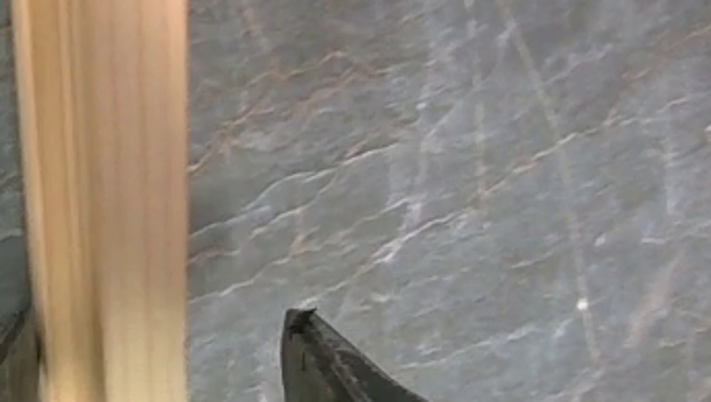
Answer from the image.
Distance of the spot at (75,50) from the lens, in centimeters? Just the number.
12.2
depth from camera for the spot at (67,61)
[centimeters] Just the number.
12.5
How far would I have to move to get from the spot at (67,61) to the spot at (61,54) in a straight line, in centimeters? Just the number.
0.2
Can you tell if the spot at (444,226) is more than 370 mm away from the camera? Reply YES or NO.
NO
